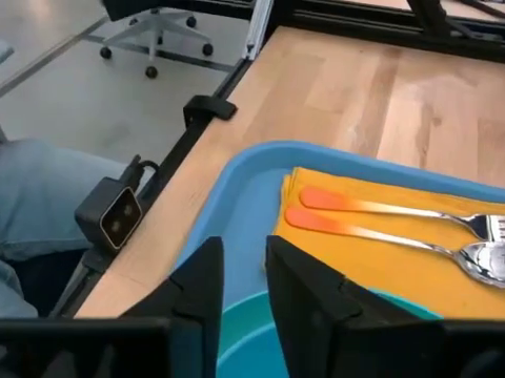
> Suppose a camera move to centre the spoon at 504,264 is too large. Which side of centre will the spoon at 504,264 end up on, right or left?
Left.
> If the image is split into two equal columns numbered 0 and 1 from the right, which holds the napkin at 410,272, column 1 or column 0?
Column 0.
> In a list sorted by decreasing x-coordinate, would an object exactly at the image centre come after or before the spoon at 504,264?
After.
